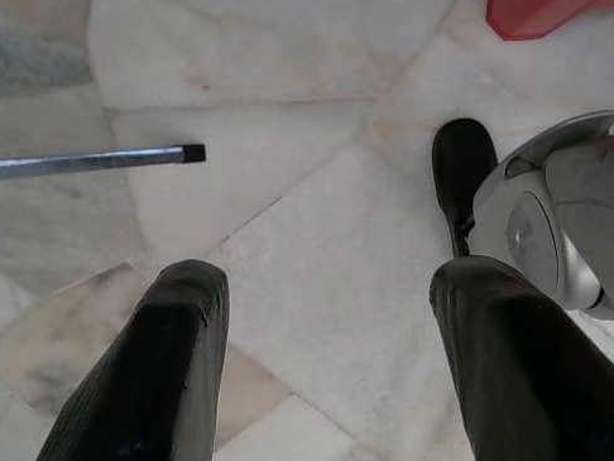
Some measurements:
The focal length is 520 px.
What's the depth of the surface at column 262, row 297 in this frame in centimeters?
Close to 67.4 cm.

What's the depth of the surface at column 363, row 411 in this frame in centimeters?
Close to 68.6 cm.

What's the depth of the surface at column 260, row 378 in this frame in centimeters?
Close to 69.8 cm.

What's the depth of the surface at column 363, row 350 in this frame in centimeters?
Close to 66.9 cm.

